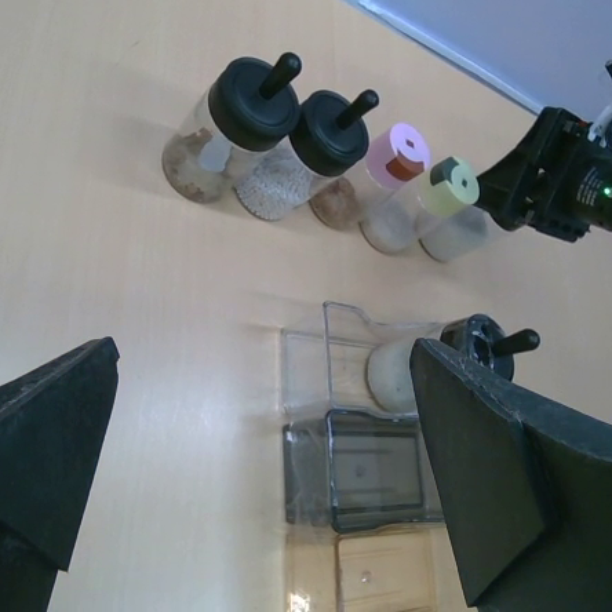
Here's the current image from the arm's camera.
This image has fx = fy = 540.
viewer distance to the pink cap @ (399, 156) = 43.9 centimetres.
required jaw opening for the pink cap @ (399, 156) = 5.5 centimetres.
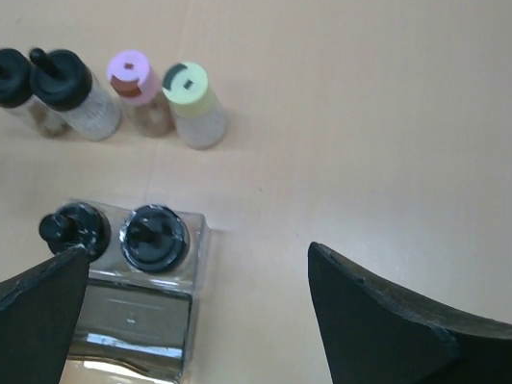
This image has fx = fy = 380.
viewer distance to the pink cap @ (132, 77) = 38.5 centimetres.
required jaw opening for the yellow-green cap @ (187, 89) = 4.3 centimetres.
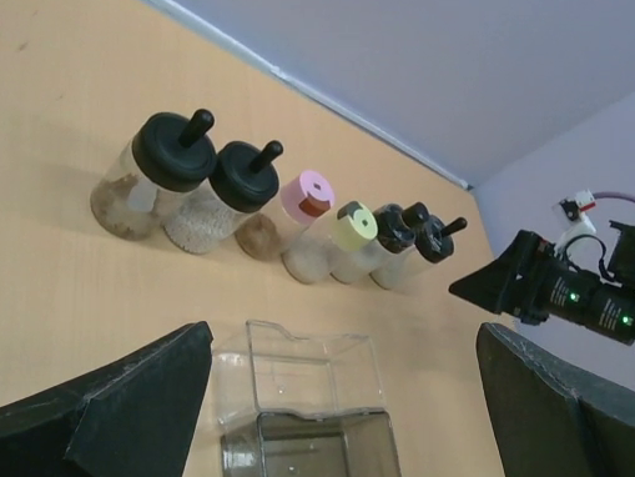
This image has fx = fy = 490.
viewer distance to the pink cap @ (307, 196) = 48.0 centimetres.
